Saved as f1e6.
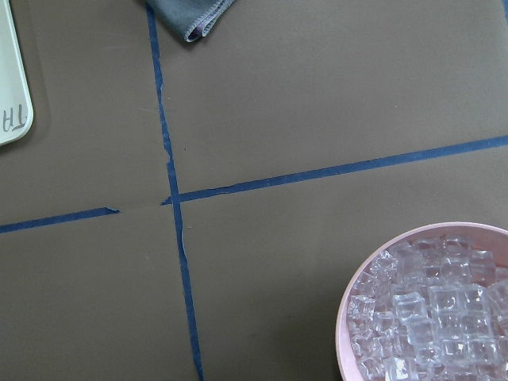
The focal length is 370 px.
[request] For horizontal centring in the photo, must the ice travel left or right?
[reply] left
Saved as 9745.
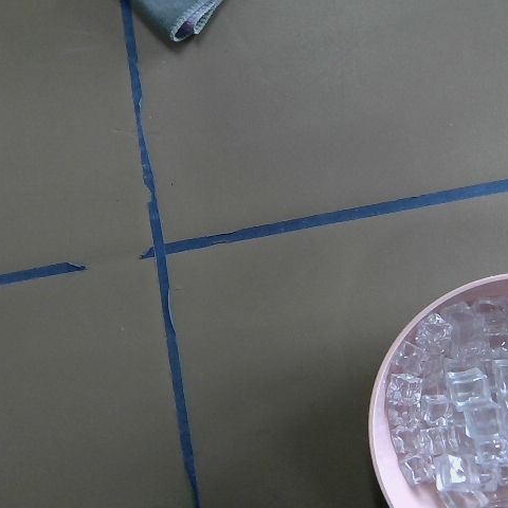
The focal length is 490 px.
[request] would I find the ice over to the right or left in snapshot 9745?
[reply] right
